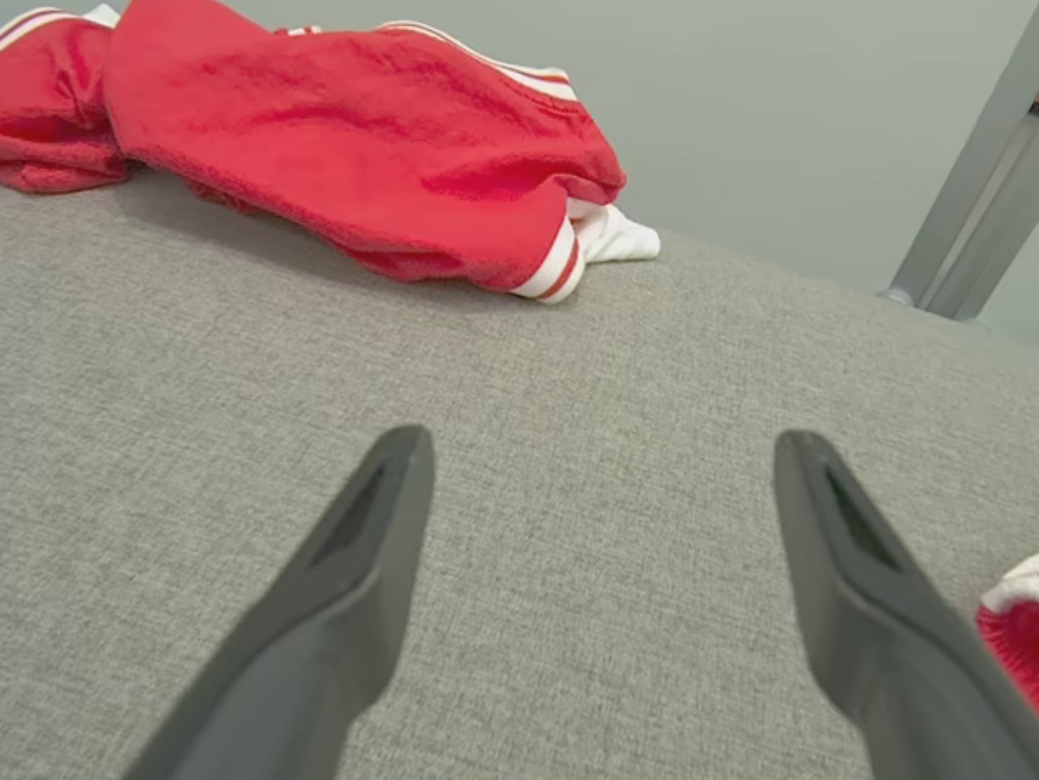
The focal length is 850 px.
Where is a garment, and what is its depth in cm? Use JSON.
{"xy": [427, 148], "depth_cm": 33.1}
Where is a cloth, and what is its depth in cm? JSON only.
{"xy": [25, 122], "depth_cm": 30.4}
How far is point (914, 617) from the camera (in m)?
0.08
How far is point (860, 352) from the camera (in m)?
0.35
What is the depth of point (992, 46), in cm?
60.1
